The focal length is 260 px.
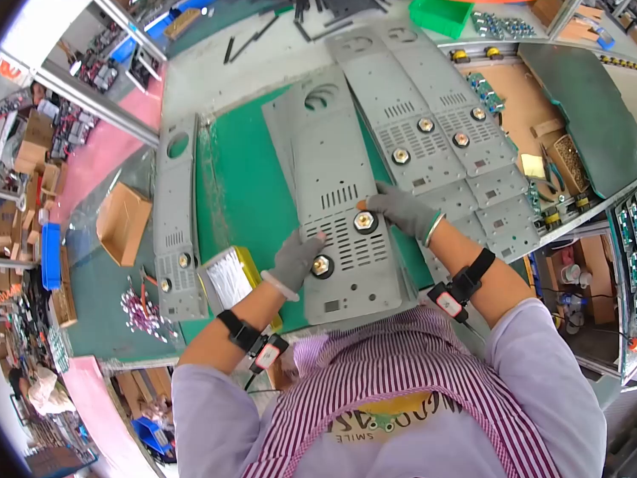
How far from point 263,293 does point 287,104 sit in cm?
46.5

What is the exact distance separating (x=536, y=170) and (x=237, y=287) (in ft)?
2.82

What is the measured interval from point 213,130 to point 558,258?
65.42 inches

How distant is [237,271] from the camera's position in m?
0.57

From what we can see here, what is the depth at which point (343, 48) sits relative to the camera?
1.918ft

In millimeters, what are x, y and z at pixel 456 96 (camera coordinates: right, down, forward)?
(315, -339, 484)

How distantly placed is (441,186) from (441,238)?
18.4 centimetres

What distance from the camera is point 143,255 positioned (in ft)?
2.16

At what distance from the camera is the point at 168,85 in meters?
0.74

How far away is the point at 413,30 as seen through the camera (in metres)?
0.54

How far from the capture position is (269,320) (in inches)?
14.31

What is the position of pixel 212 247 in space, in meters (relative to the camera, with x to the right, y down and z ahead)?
(-0.267, 0.021, 0.618)

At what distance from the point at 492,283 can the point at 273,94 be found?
0.66m

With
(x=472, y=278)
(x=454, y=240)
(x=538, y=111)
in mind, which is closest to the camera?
(x=472, y=278)

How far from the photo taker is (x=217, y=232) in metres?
0.62

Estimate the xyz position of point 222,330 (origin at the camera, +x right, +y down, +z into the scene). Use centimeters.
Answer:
(-13.3, 12.4, 32.5)

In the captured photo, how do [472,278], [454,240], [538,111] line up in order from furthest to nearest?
[538,111] → [454,240] → [472,278]

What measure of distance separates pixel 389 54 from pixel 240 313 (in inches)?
26.55

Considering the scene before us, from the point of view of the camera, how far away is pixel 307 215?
0.45 metres

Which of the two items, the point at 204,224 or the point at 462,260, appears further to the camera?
the point at 204,224

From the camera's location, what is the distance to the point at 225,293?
58.0cm

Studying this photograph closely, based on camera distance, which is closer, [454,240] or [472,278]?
[472,278]
